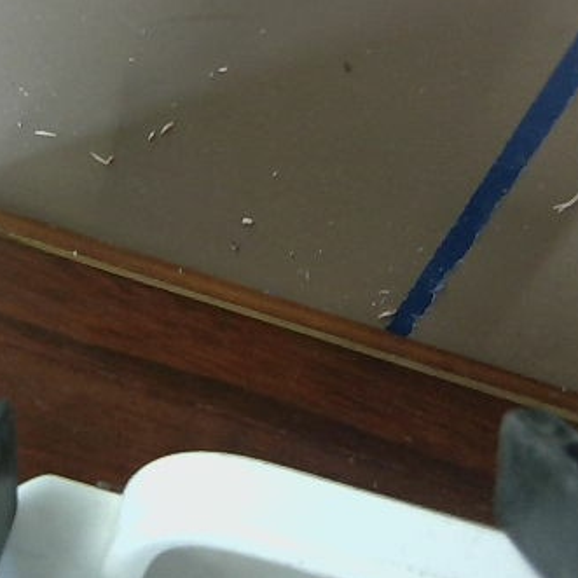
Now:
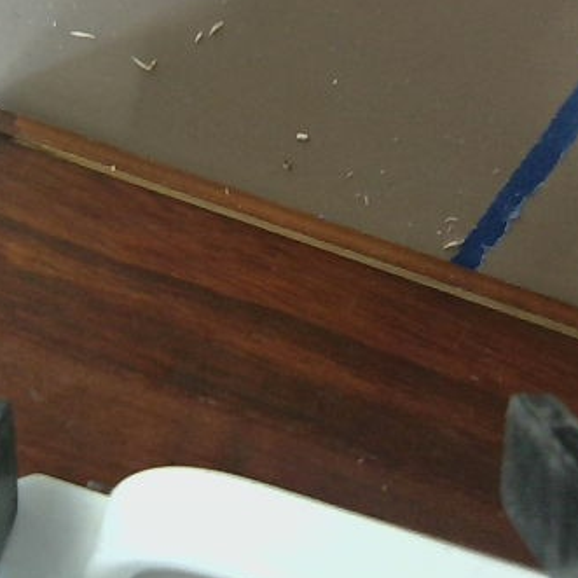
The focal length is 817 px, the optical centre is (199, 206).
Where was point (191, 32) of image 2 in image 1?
[145, 131]
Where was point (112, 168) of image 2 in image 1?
[74, 253]
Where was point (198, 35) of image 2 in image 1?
[151, 134]
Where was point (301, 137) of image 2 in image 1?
[246, 221]
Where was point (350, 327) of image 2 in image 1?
[294, 396]
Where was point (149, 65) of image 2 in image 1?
[107, 160]
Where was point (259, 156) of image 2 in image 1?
[209, 239]
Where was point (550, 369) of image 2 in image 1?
[477, 427]
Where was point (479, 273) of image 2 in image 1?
[411, 340]
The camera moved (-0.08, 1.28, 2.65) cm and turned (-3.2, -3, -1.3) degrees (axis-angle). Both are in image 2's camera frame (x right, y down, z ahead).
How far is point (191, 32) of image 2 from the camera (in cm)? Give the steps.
Match in image 1: (145, 131)
Lens distortion: small
With the camera's turn undone = (145, 131) rotated by (3.2, 3, 1.3) degrees = (190, 84)
Disparity in y = 84 - 32 = 52 px
Pixels from centre = 84 - 206 = -122 px
Depth = (focal length · move down - pixels from centre · move ahead) / disparity = (817 · 1.28 - (-122) · 2.65) / 52 = (1045.76 - (-323.3)) / 52 = 1369.06 / 52 = 26.3 cm
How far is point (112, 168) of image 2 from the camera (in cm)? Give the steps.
Match in image 1: (74, 253)
Lens distortion: small
With the camera's turn undone = (74, 253) rotated by (3.2, 3, 1.3) degrees = (117, 205)
Disparity in y = 205 - 168 = 37 px
Pixels from centre = 205 - 206 = -1 px
Depth = (focal length · move down - pixels from centre · move ahead) / disparity = (817 · 1.28 - (-1) · 2.65) / 37 = (1045.76 - (-2.65)) / 37 = 1048.41 / 37 = 28.3 cm
